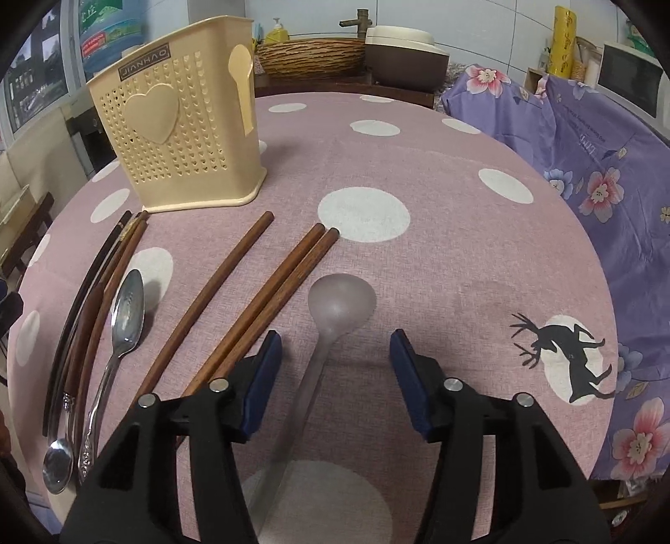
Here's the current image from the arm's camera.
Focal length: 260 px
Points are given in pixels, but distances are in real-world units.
the point at (367, 406) to the point at (400, 171) dist - 21.3 centimeters
the point at (176, 76) to the point at (308, 451) dist - 23.1 centimeters
the point at (315, 274) to the point at (124, 331) dist - 12.9 centimeters
lens-to-point at (308, 451) distance - 9.3 centimeters
lens-to-point at (367, 406) distance - 10.7 centimeters
